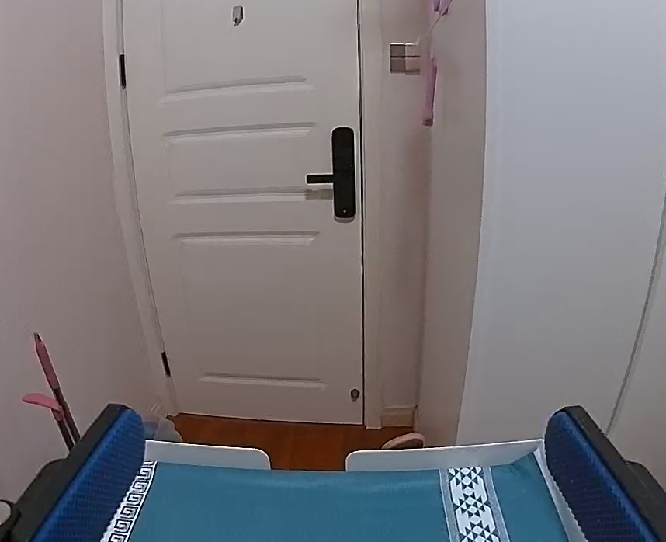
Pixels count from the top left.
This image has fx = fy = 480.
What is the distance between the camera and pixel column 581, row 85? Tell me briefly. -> Looking through the camera, pixel column 581, row 85 is about 56.8 centimetres away.
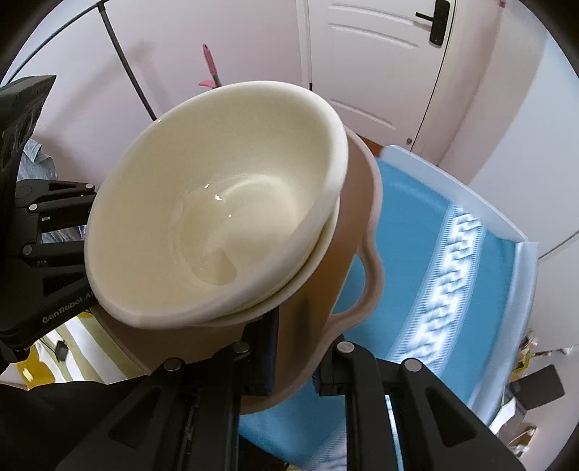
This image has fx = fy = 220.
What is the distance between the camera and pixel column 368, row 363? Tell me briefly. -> Looking through the camera, pixel column 368, row 363 is about 6.7 centimetres away.
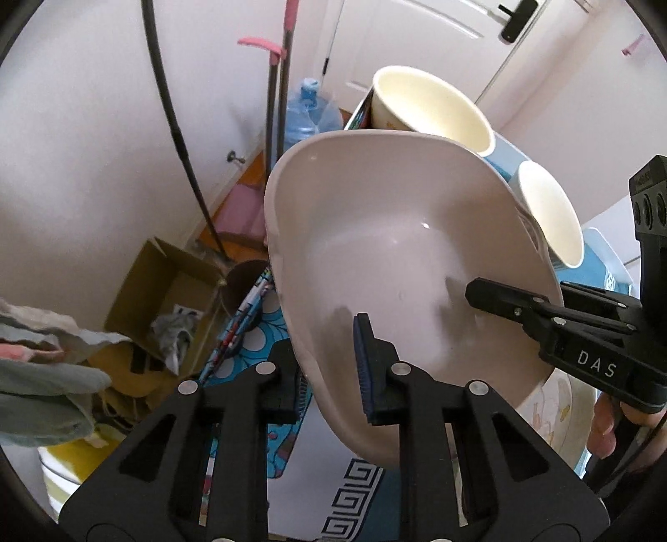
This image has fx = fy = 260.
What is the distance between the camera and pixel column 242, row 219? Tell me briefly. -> Looking through the camera, pixel column 242, row 219 is about 101.9 centimetres away.
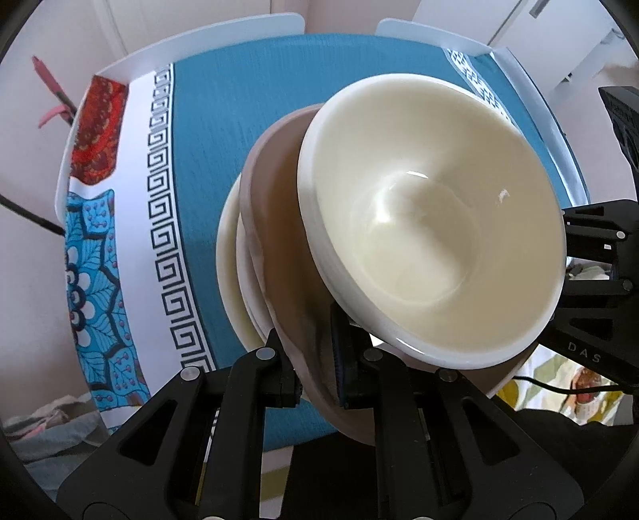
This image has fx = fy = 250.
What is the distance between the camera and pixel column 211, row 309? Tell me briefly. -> Looking through the camera, pixel column 211, row 309 is about 15.5 centimetres away.
